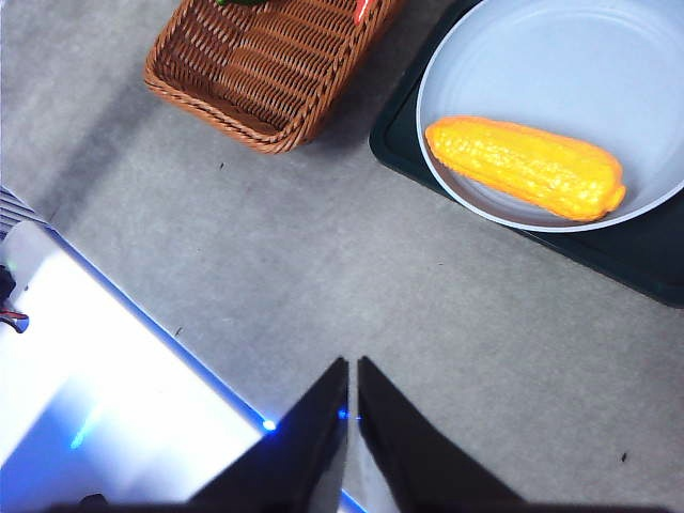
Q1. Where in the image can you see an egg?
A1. I don't see an egg.

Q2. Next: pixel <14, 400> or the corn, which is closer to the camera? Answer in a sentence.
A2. It's the corn.

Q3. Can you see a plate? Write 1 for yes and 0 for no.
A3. 1

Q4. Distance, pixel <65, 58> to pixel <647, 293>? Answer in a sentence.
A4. It's about 0.667 m.

